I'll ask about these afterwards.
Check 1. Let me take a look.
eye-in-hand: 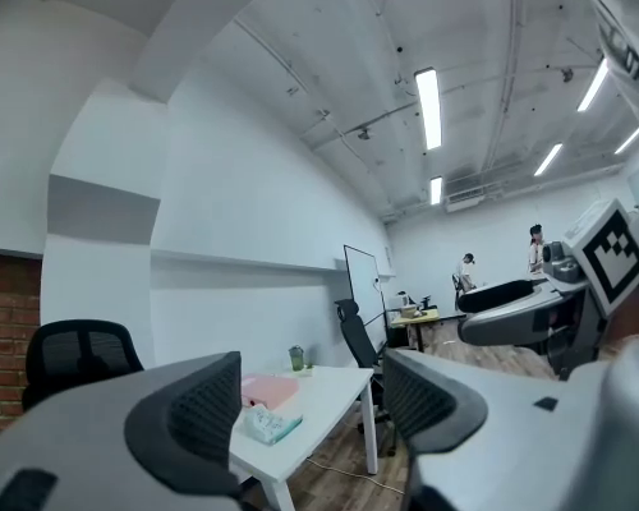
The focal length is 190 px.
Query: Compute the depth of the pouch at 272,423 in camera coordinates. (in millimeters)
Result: About 532 millimeters from the camera.
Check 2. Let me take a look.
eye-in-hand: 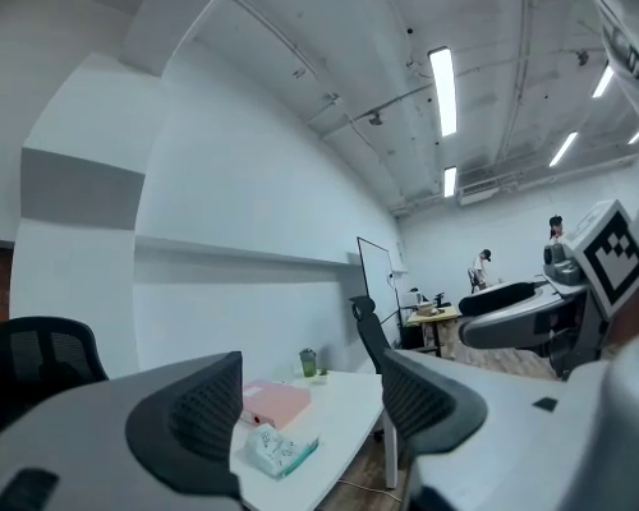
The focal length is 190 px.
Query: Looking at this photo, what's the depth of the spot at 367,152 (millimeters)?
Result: 2613 millimeters or so.
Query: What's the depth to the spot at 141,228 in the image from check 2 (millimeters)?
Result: Close to 528 millimeters.
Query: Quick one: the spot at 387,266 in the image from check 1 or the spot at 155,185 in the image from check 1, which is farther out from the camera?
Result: The spot at 387,266 in the image from check 1, by depth.
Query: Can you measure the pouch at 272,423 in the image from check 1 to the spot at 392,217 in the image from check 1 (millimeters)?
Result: Around 5401 millimeters, point to point.
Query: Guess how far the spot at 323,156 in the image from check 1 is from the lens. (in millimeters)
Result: Maybe 2546 millimeters.
